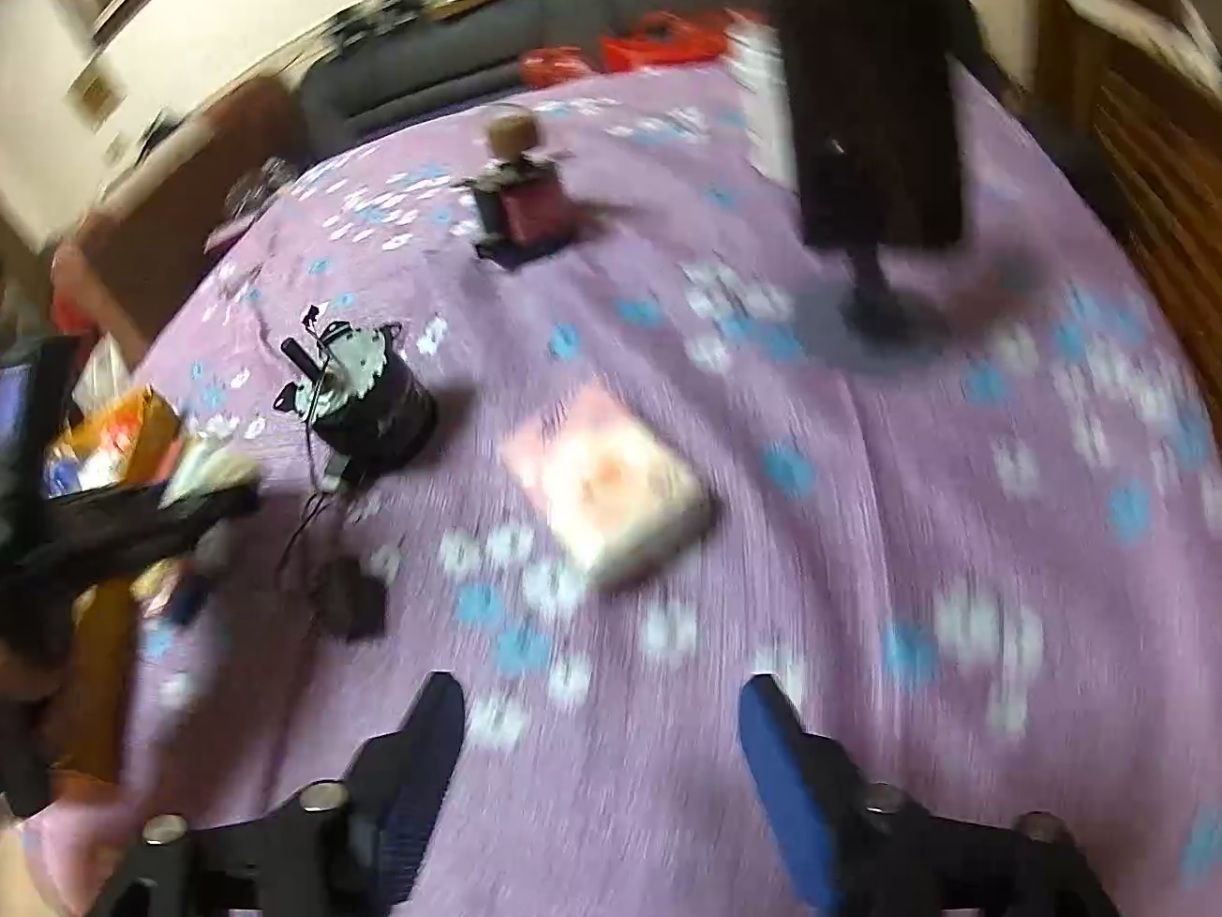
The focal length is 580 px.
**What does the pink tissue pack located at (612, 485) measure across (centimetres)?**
It measures about 5.4 cm.

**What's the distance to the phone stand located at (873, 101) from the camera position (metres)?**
0.158 m.

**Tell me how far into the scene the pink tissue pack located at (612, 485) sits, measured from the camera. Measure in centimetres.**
It's 21.3 cm away.

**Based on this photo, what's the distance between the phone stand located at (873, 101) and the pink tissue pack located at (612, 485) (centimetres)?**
It comes to 18.9 cm.

